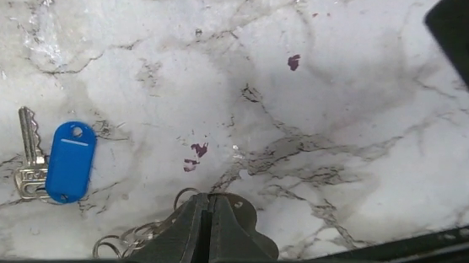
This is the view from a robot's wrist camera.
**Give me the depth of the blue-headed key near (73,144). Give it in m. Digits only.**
0.187

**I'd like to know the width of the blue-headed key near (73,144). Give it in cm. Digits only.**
2.3

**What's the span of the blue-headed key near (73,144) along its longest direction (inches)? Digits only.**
1.9

